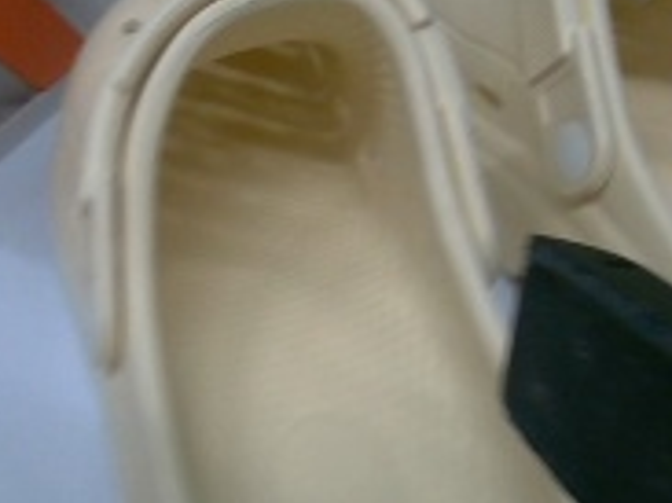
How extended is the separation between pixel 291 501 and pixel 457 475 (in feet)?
0.11

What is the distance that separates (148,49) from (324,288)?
7.6 cm

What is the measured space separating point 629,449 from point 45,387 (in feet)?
0.58

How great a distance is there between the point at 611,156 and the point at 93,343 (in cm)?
13.0

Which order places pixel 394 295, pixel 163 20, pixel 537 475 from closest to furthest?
pixel 537 475, pixel 163 20, pixel 394 295

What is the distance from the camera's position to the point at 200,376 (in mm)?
188

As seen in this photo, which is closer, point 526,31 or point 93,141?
point 93,141

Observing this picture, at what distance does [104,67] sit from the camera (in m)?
0.23

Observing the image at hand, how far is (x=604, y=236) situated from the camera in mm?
211

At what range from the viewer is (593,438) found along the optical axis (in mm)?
92

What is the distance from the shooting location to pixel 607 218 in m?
0.21

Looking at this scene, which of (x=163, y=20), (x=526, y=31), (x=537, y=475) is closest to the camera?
(x=537, y=475)

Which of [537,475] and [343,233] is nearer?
[537,475]

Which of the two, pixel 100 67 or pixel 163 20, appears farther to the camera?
pixel 100 67

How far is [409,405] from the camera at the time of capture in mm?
181

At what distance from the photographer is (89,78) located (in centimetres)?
23.3

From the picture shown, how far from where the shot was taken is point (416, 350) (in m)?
0.19

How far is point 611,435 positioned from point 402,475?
0.285ft

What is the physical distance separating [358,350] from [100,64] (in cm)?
11.7

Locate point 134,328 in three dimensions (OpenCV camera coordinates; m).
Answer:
(-0.042, 0.016, 0.161)

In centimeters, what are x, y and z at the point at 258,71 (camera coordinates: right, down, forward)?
(-2.9, -6.6, 29.5)

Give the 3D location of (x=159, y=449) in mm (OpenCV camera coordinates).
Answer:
(-33, 37, 147)

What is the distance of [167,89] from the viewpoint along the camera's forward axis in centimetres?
17.5
